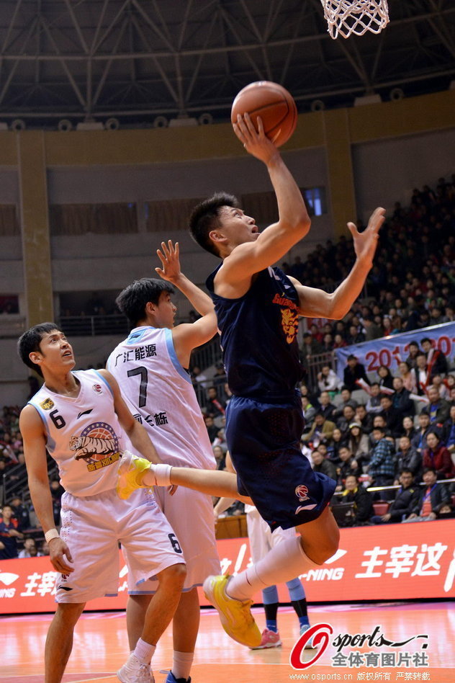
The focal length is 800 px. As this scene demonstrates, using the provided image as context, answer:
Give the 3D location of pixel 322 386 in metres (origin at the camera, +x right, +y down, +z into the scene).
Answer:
(1.91, 0.90, 15.98)

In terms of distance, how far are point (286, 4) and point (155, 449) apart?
19744mm

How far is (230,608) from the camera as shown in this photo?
394 centimetres

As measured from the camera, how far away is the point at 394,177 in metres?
23.1

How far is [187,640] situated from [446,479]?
6.96m

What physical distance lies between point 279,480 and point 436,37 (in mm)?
21337

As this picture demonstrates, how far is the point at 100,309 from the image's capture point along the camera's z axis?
24016 millimetres

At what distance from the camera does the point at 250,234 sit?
412 cm

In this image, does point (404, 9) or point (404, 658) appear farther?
point (404, 9)

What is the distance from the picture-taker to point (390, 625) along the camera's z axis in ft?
22.0

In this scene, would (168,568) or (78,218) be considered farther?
(78,218)

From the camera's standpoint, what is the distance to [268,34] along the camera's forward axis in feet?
69.9

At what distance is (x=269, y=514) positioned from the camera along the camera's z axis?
380 centimetres

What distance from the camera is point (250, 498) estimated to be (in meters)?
3.90

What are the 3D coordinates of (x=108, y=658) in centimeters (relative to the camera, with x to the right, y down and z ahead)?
(-95, 252, 634)

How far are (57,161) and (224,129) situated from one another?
16.5 ft

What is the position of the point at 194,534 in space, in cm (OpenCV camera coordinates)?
(-19, 109, 453)

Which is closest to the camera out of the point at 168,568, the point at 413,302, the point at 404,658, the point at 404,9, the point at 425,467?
the point at 168,568

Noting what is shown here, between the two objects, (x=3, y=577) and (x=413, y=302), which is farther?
(x=413, y=302)

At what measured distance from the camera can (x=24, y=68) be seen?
2325cm

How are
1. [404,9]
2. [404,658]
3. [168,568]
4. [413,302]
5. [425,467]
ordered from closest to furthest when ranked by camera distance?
[168,568] < [404,658] < [425,467] < [413,302] < [404,9]

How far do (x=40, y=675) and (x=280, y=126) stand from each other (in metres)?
4.20

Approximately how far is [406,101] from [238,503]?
556 inches
